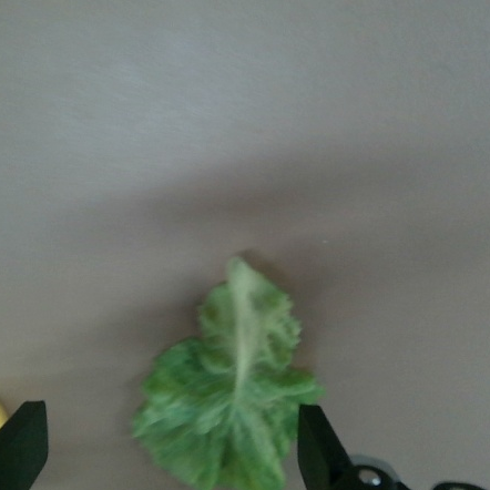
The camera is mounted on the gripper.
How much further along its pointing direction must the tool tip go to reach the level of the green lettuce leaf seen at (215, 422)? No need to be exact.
11 centimetres.
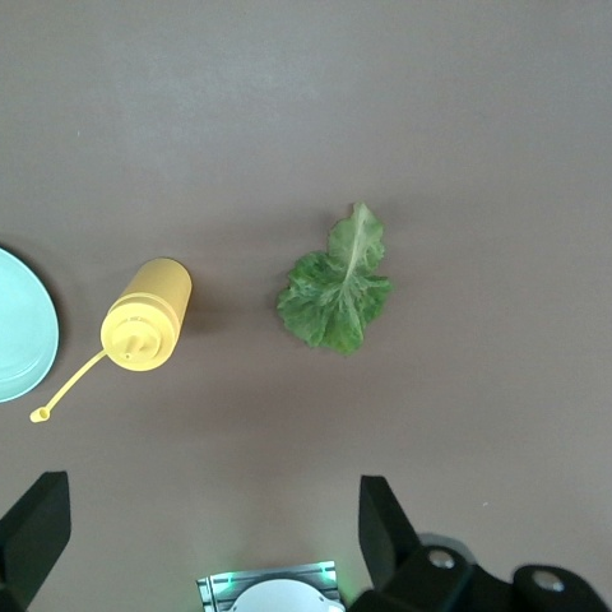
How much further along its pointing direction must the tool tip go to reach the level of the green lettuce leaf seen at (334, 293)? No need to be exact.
39 centimetres.
